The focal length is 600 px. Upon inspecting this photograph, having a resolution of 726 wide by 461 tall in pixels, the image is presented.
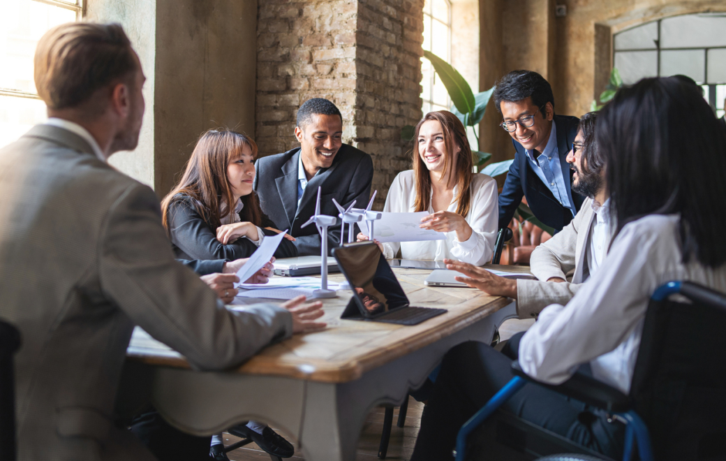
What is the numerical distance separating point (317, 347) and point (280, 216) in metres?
2.50

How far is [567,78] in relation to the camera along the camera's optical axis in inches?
325

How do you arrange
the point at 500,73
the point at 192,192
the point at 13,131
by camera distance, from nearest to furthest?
the point at 192,192 < the point at 13,131 < the point at 500,73

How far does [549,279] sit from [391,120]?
295 cm

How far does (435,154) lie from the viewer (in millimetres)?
3260

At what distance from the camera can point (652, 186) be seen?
1.22 meters

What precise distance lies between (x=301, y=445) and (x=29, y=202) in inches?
26.3

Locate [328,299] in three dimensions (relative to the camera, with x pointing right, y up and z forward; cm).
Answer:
(-11, -21, 185)

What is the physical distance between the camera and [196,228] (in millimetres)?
2492

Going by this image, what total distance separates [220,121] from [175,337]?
334 cm

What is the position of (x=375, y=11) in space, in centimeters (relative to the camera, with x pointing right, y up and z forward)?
(10, 168, 459)

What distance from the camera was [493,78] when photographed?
301 inches

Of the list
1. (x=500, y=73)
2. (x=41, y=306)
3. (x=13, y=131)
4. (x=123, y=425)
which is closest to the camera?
(x=41, y=306)

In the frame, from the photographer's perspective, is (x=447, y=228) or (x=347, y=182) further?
(x=347, y=182)

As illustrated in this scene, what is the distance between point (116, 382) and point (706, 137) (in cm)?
127

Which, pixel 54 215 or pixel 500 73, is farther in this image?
pixel 500 73

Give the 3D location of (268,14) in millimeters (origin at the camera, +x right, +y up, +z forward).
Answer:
(-716, 1636, 4523)

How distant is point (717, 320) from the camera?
1.07 metres

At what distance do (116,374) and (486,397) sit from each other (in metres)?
0.87

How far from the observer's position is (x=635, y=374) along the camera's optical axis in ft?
3.76

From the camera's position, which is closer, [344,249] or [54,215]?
[54,215]

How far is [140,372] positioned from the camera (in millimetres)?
1252

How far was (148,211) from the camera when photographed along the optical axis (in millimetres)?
1100
